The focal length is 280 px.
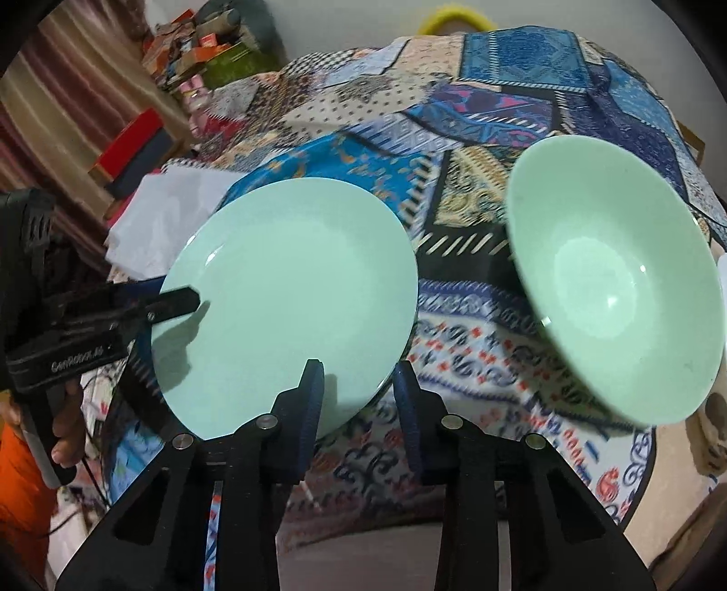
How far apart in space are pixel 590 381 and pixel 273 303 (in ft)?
0.534

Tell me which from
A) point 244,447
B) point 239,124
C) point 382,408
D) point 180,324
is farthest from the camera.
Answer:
point 239,124

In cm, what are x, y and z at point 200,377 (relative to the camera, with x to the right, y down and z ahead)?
(-9.3, 4.5, 14.5)

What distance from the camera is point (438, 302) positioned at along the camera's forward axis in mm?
140

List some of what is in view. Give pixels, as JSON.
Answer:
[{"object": "green bowl", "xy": [623, 291]}]

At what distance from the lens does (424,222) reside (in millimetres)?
169

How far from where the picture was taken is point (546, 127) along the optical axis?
180 mm

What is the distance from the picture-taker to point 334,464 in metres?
0.117

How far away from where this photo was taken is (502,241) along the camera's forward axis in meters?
0.136

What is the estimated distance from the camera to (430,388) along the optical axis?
119 millimetres

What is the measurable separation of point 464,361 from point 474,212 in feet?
0.302

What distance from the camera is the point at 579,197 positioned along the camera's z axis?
10.8 centimetres

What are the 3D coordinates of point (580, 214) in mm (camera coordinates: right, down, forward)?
(125, -49, 113)

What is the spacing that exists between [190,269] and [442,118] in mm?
258

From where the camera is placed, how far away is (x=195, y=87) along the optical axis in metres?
0.564

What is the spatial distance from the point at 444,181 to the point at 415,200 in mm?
26

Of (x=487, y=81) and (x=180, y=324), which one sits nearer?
(x=180, y=324)

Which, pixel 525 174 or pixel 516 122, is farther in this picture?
pixel 516 122
